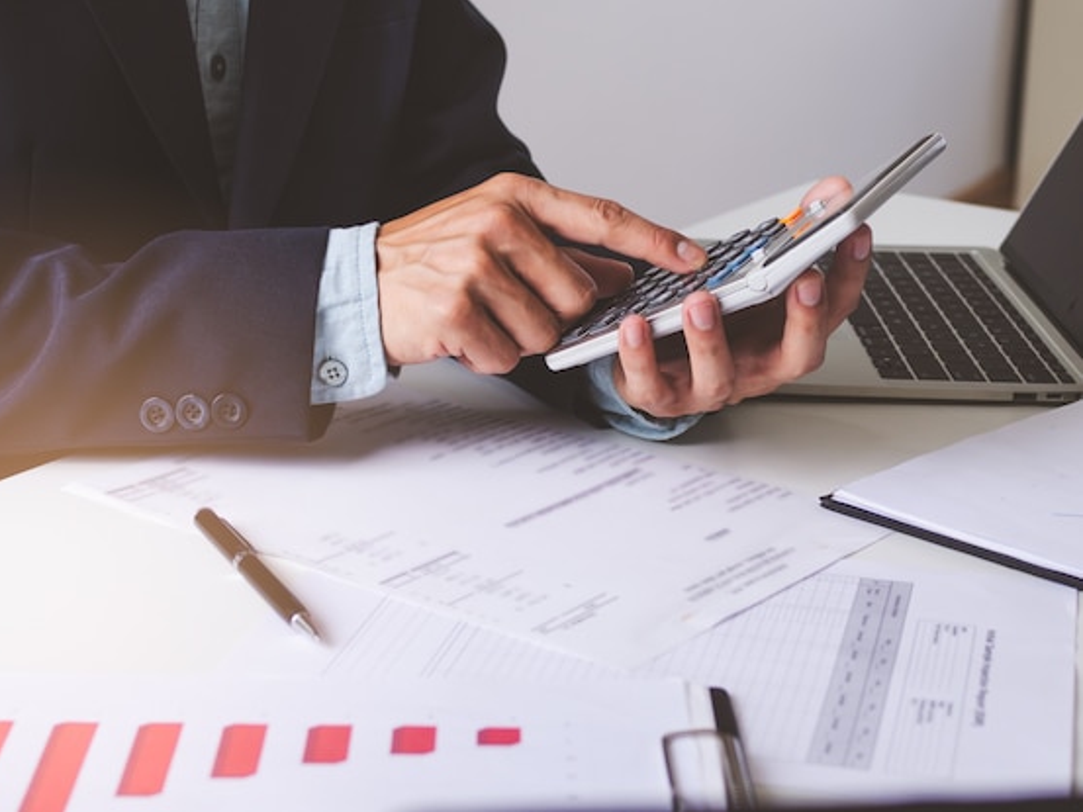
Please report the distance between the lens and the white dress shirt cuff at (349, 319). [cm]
87.7cm
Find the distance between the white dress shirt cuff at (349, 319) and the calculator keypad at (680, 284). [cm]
14.2cm
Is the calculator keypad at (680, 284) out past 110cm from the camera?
nope
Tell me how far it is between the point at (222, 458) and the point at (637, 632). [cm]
23.2cm
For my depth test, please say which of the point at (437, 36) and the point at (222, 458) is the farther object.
the point at (437, 36)
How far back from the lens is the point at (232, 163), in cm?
105.9cm
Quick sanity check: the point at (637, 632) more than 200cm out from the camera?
nope
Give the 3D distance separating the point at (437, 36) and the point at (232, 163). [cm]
13.9cm
